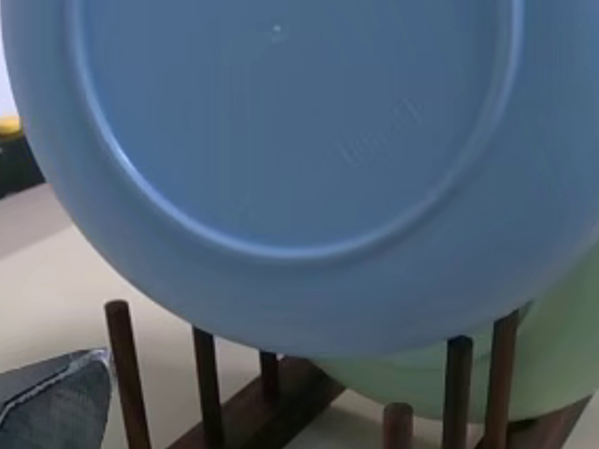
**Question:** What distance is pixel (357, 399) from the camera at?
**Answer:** Close to 364 mm.

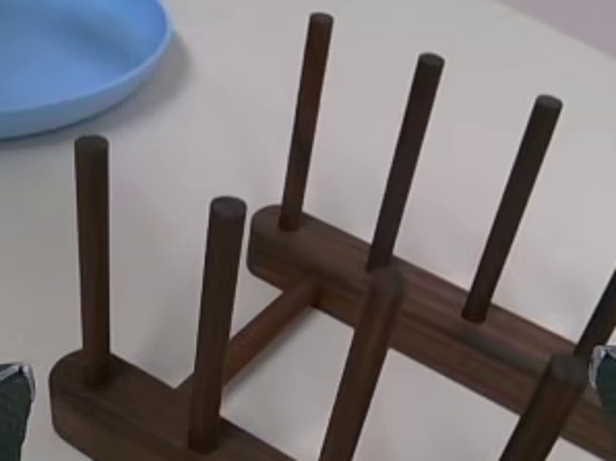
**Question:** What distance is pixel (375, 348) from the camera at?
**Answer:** Close to 166 mm.

